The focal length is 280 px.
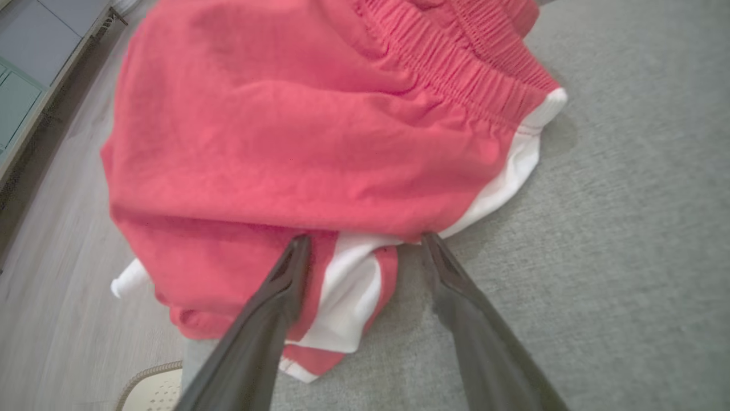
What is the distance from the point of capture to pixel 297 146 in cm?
9.8

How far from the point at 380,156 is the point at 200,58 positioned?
77 millimetres

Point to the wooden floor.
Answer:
(52,286)

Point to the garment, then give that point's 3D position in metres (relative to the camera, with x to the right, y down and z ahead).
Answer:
[297,125], at (-0.023, -0.032, 0.096)

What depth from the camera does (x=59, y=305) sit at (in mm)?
847

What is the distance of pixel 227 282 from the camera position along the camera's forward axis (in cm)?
10.6

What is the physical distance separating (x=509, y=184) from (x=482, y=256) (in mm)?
30

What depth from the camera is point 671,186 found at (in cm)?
9.3

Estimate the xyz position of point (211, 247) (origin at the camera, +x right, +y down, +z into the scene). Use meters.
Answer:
(-0.059, 0.012, 0.107)

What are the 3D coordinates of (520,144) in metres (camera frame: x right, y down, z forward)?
(0.063, -0.029, 0.111)

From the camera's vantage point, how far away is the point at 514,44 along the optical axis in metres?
0.11

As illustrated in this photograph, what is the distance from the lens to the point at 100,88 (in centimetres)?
158.0

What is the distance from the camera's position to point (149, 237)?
0.11 metres

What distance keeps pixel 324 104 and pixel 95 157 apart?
1.65 metres

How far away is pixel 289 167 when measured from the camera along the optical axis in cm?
9.9

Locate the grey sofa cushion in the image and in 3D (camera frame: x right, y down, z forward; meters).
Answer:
(616, 239), at (0.087, 0.008, 0.094)

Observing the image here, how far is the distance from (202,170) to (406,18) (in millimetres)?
97
